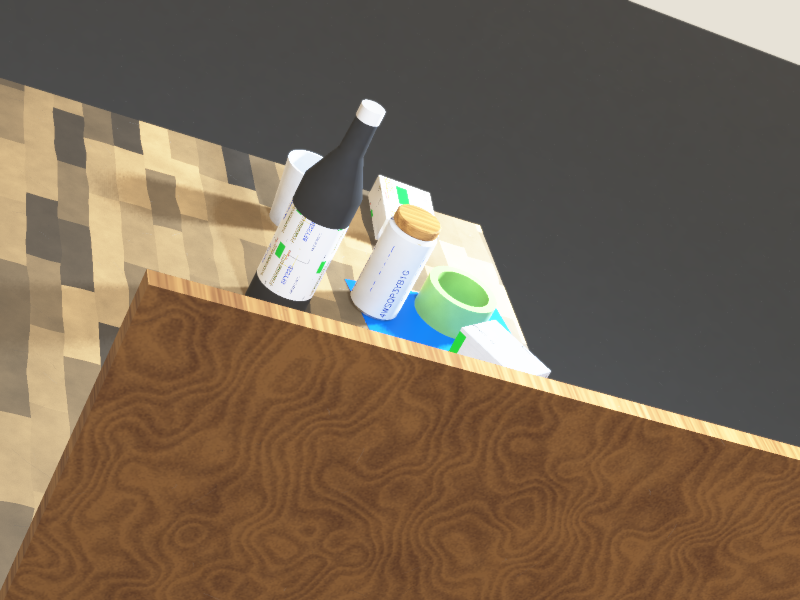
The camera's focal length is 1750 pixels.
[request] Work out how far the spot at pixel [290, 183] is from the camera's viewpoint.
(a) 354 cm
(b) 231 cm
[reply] (b)
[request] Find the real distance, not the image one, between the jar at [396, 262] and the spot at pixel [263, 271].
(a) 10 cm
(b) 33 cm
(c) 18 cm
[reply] (c)
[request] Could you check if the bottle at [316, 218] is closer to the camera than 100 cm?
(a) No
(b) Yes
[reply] (a)
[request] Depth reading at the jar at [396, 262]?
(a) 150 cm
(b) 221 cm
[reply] (b)
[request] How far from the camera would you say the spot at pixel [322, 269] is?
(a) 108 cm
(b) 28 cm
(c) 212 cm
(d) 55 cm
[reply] (c)
